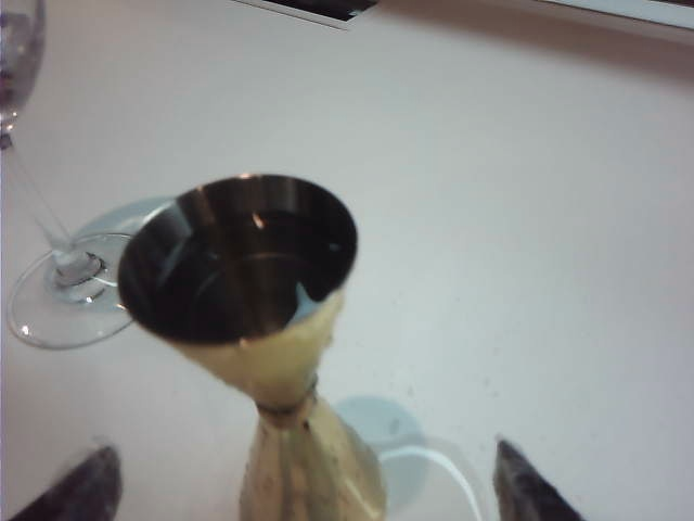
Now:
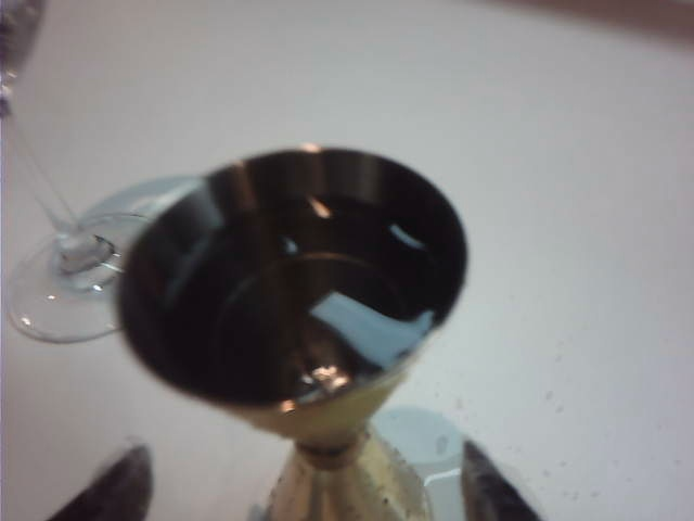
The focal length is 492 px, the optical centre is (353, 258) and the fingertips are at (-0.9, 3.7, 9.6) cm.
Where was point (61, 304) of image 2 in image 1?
[56, 315]
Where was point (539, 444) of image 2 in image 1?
[477, 423]
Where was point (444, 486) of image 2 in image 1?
[397, 463]
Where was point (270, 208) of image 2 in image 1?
[225, 221]
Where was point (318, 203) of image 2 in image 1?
[257, 217]
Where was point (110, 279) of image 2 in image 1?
[100, 292]
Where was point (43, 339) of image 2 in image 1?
[42, 346]
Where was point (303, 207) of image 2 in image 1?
[249, 220]
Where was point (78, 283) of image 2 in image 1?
[72, 296]
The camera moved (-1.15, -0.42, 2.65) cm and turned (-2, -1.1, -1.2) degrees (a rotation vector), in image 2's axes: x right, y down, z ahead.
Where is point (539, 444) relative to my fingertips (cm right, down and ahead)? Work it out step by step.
In image 1: (477, 423)
Lens distortion: small
Corrected for the turn = (477, 423) rotated by (2, 1.1, 1.2) degrees = (482, 408)
Parallax in x = 482 - 539 = -57 px
Pixels from centre = 482 - 353 = 129 px
Depth = (focal length * move right - pixels from centre * move ahead) / parallax = (492 * (-1.15) - 129 * 2.65) / (-57) = (-565.8 - 341.85) / (-57) = -907.65 / (-57) = 15.9 cm
Right of the camera = (x - centre x) * depth / focal length = (539 - 353) * 15.9 / 492 = 6.0 cm
Down from the camera = (y - centre y) * depth / focal length = (444 - 258) * 15.9 / 492 = 6.0 cm
Offset = (right, down, depth) - fingertips = (6.0, 6.0, 15.9) - (-0.9, 3.7, 9.6) = (6.9, 2.3, 6.3) cm
If I closed now, would that point be between the fingertips? no
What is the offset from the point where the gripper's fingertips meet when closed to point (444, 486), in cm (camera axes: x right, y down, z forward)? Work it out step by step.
In image 1: (397, 463)
Lens distortion: small
Corrected for the turn = (397, 463) rotated by (2, 1.1, 1.2) degrees = (402, 444)
Parallax in x = 402 - 444 = -42 px
Pixels from centre = 402 - 353 = 49 px
Depth = (focal length * move right - pixels from centre * move ahead) / parallax = (492 * (-1.15) - 49 * 2.65) / (-42) = (-565.8 - 129.85) / (-42) = -695.65 / (-42) = 16.6 cm
Right of the camera = (x - centre x) * depth / focal length = (444 - 353) * 16.6 / 492 = 3.1 cm
Down from the camera = (y - centre y) * depth / focal length = (486 - 258) * 16.6 / 492 = 7.7 cm
Offset = (right, down, depth) - fingertips = (3.1, 7.7, 16.6) - (-0.9, 3.7, 9.6) = (4.0, 4.0, 7.0) cm
If I closed now, would that point be between the fingertips? no
